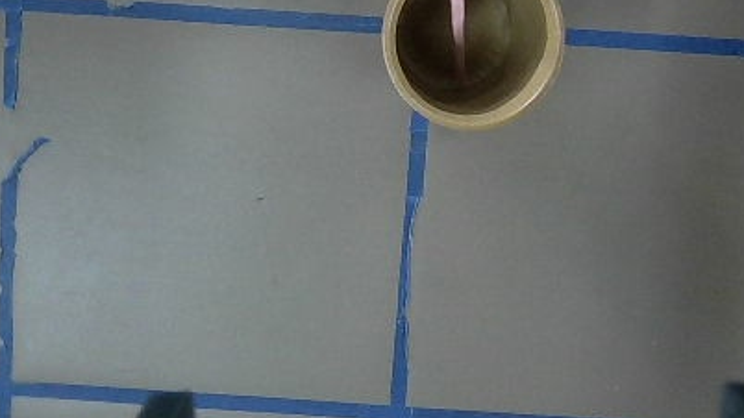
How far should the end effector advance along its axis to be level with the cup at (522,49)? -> 29.3 centimeters
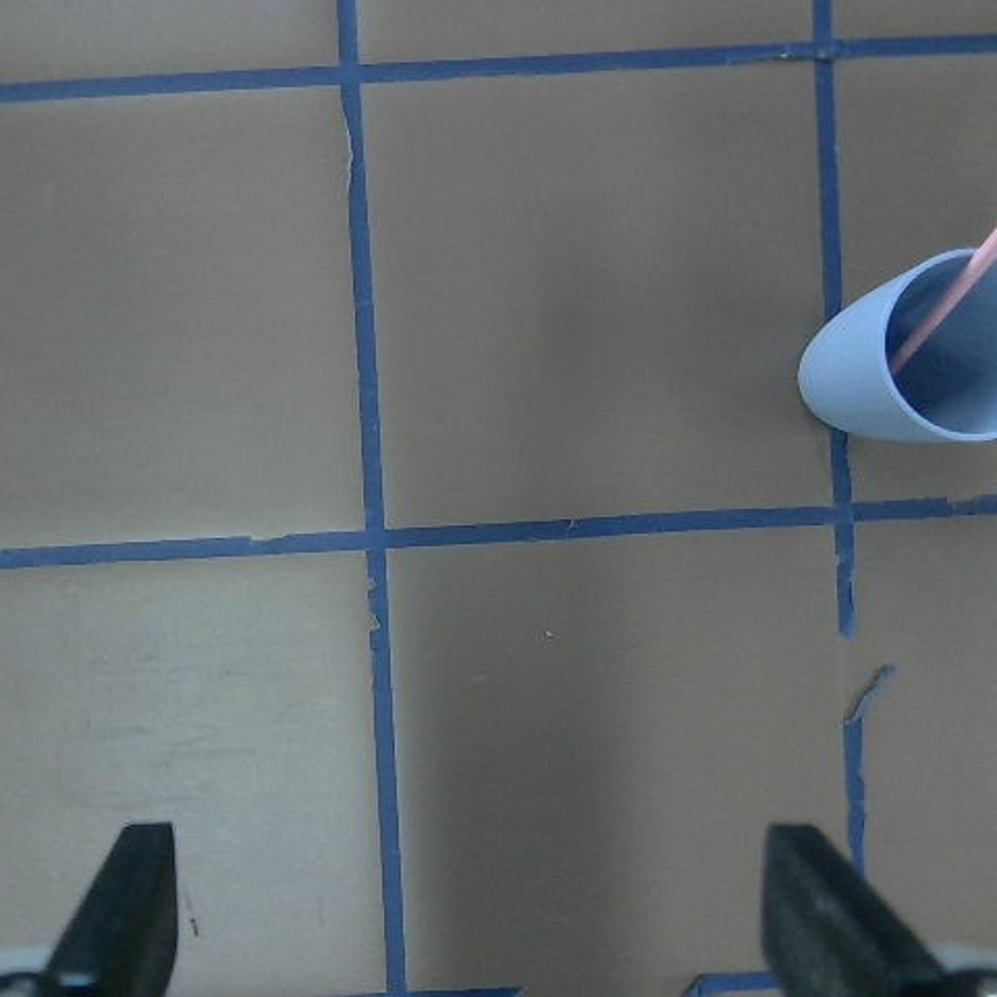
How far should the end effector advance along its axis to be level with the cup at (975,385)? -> 28.9 centimeters
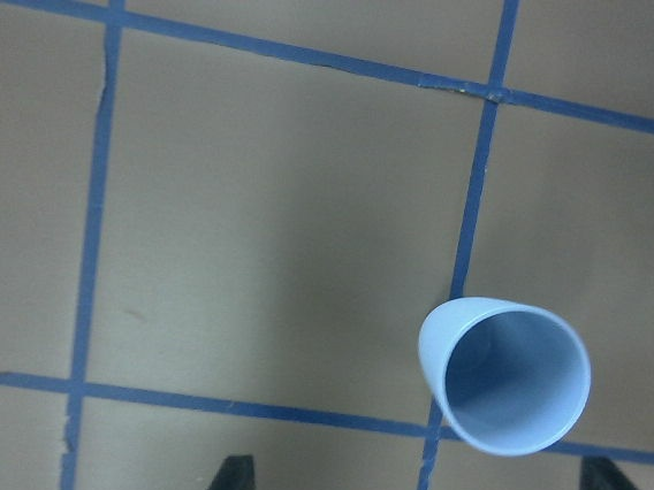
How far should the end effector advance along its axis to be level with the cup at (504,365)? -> 18.5 centimeters
